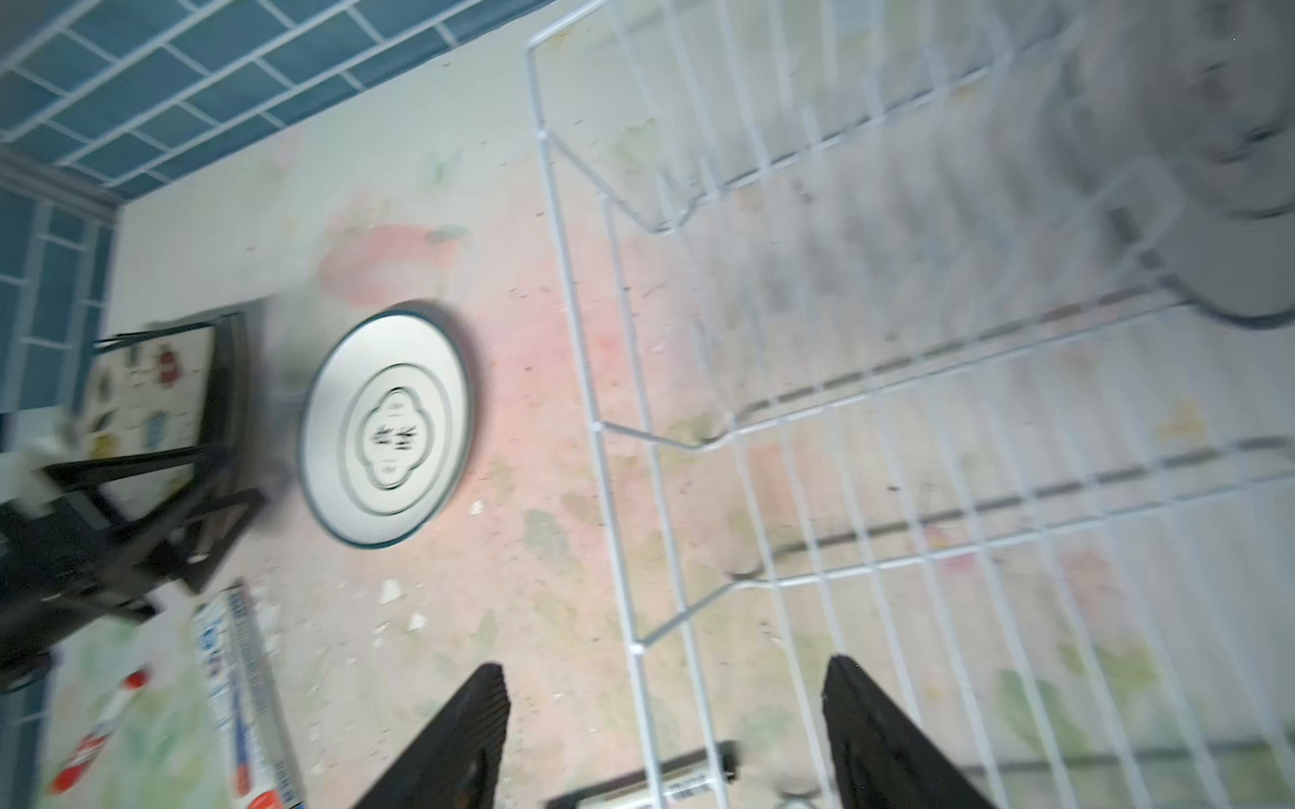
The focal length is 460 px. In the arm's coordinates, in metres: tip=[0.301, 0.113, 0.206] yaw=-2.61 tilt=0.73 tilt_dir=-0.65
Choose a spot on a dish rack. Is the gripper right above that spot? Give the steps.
Dish rack: pixel (987, 439)
Where the gripper would land: (757, 577)
Gap right in the image: about 0.125 m
Gap up in the image: about 0.070 m
Image right, in the arm's axes = (cos(yaw), sin(yaw)) = (cos(-2.61), sin(-2.61)) = (-0.862, -0.507)
Image up, in the arm's axes = (-sin(yaw), cos(yaw)) = (0.507, -0.862)
Move = gap right * image right + gap up * image up = 0.125 * (-0.862, -0.507) + 0.070 * (0.507, -0.862) = (-0.072, -0.124) m
Target = tip + move = (0.301, 0.113) + (-0.072, -0.124) = (0.229, -0.011) m
Length of the move = sqrt((-0.072)^2 + (-0.124)^2) = 0.143 m
Lined up (within 0.02 m)? 0.143 >= 0.02, so no
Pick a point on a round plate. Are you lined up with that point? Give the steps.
Round plate: pixel (388, 397)
Where the gripper would land: (757, 577)
Gap right in the image: about -0.309 m
Gap up in the image: about 0.131 m
Image right, in the arm's axes = (cos(yaw), sin(yaw)) = (cos(-2.61), sin(-2.61)) = (-0.862, -0.507)
Image up, in the arm's axes = (-sin(yaw), cos(yaw)) = (0.507, -0.862)
Move = gap right * image right + gap up * image up = -0.309 * (-0.862, -0.507) + 0.131 * (0.507, -0.862) = (0.333, 0.044) m
Target = tip + move = (0.301, 0.113) + (0.333, 0.044) = (0.634, 0.157) m
Length of the move = sqrt(0.333^2 + 0.044^2) = 0.336 m
Lined up (within 0.02 m)? 0.336 >= 0.02, so no
